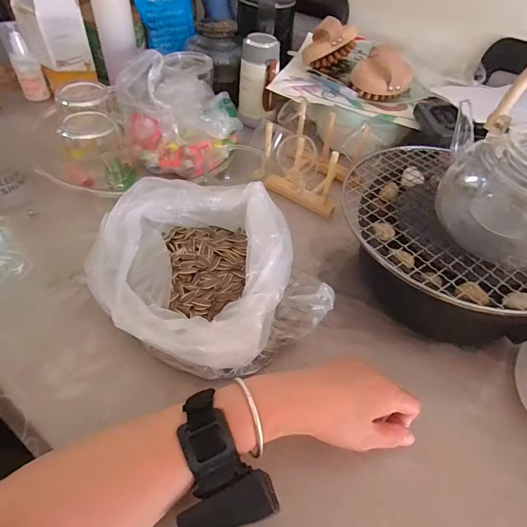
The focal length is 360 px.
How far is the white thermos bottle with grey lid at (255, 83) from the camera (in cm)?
65.7
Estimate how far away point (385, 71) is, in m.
0.558
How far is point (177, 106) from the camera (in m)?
0.492
